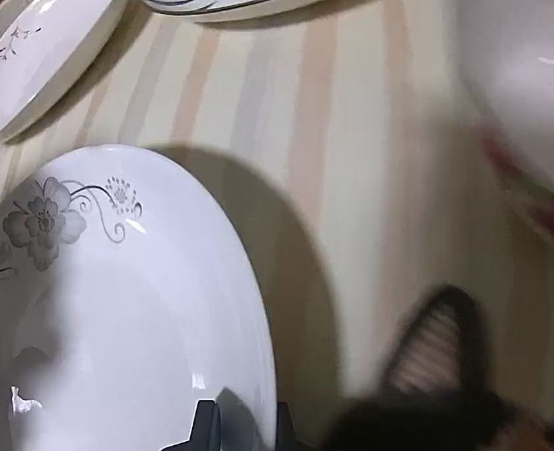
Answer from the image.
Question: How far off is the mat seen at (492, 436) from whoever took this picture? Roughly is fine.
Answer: 96 mm

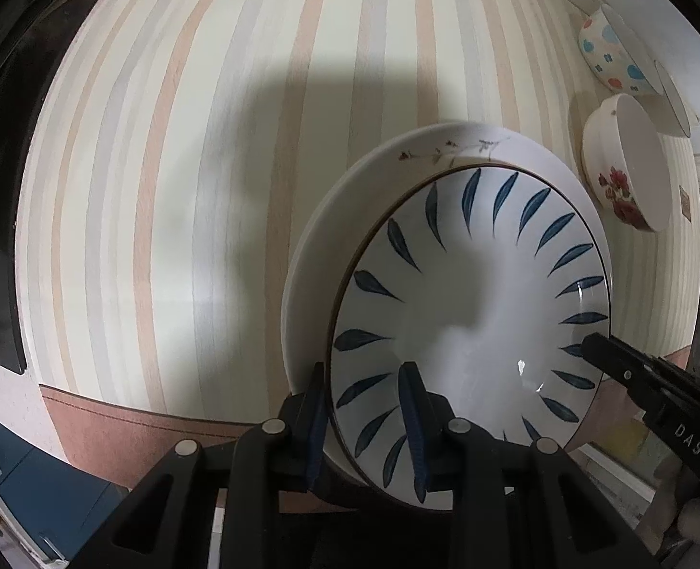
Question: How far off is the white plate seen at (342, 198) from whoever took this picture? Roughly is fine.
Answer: 102 mm

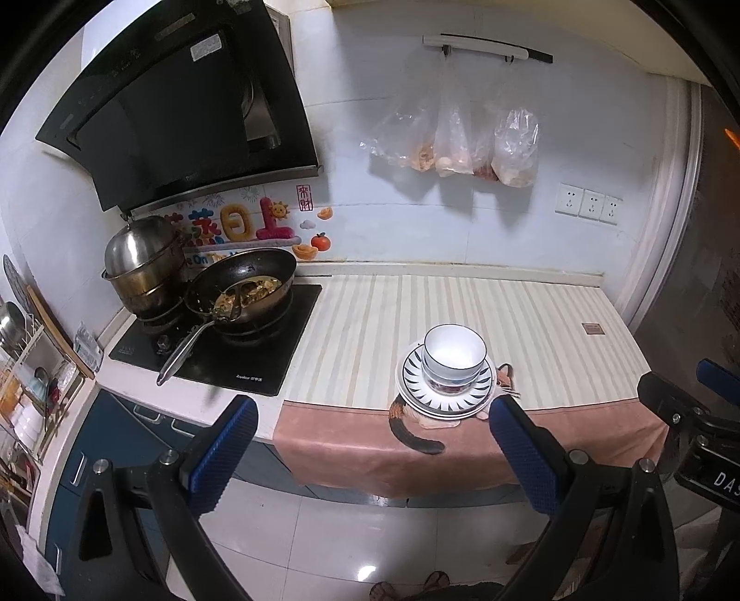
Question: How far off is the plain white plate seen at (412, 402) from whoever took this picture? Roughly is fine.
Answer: 484 mm

